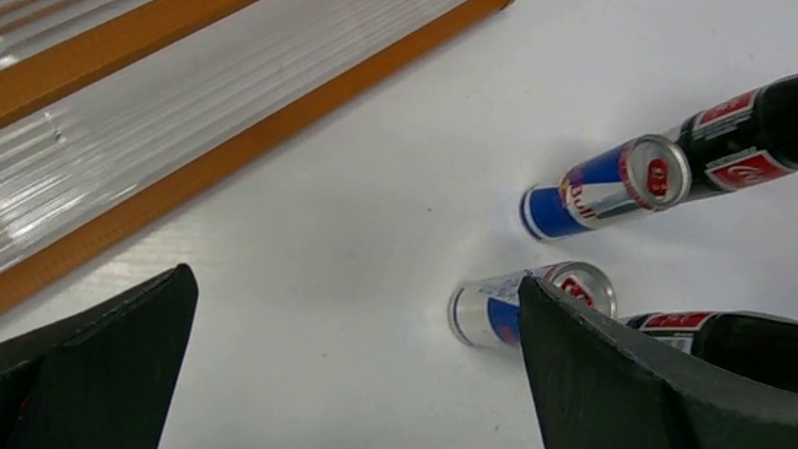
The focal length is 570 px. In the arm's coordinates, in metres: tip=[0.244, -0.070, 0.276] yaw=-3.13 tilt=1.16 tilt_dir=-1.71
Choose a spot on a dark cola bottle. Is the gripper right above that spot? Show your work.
Dark cola bottle: at (779, 128)
Spot straight below the gripper: (245, 333)
Gap right in the image: about 0.301 m
Gap up in the image: about 0.128 m
Image right, in the arm's axes = (cos(yaw), sin(yaw)) = (cos(-3.13), sin(-3.13)) = (-1.000, -0.012)
Image up, in the arm's axes = (-sin(yaw), cos(yaw)) = (0.012, -1.000)
Move = gap right * image right + gap up * image up = 0.301 * (-1.000, -0.012) + 0.128 * (0.012, -1.000) = (-0.299, -0.132) m
Target = tip + move = (0.244, -0.070) + (-0.299, -0.132) = (-0.055, -0.202) m
Length of the move = sqrt((-0.299)^2 + (-0.132)^2) = 0.327 m
Lined up (within 0.02 m)? 0.327 >= 0.02, so no
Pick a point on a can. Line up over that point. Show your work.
Can: at (642, 177)
Spot straight below the gripper: (245, 333)
Gap right in the image: about 0.232 m
Gap up in the image: about 0.101 m
Image right, in the arm's axes = (cos(yaw), sin(yaw)) = (cos(-3.13), sin(-3.13)) = (-1.000, -0.012)
Image up, in the arm's axes = (-sin(yaw), cos(yaw)) = (0.012, -1.000)
Move = gap right * image right + gap up * image up = 0.232 * (-1.000, -0.012) + 0.101 * (0.012, -1.000) = (-0.231, -0.104) m
Target = tip + move = (0.244, -0.070) + (-0.231, -0.104) = (0.013, -0.174) m
Length of the move = sqrt((-0.231)^2 + (-0.104)^2) = 0.253 m
Lined up already (within 0.02 m)? 0.253 >= 0.02, so no
